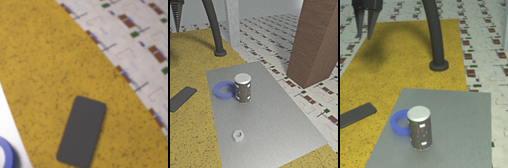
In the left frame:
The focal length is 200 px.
Prompt: What distance separates the spot at (78, 124) from the camera?
Response: Around 395 millimeters.

Prompt: depth of the phone @ (81, 132)
Response: Around 389 millimeters.

Prompt: I'm wondering how far the spot at (66, 17) is from the phone @ (81, 132).
Response: Around 313 millimeters.

Prompt: Is the spot at (66, 17) or is the spot at (8, 133) the farther one from the camera?
Response: The spot at (66, 17).

Prompt: Depth estimate for the spot at (8, 122), please.
Response: Around 396 millimeters.

Prompt: The spot at (111, 161) is how far from the spot at (0, 66)?
Response: Around 338 millimeters.

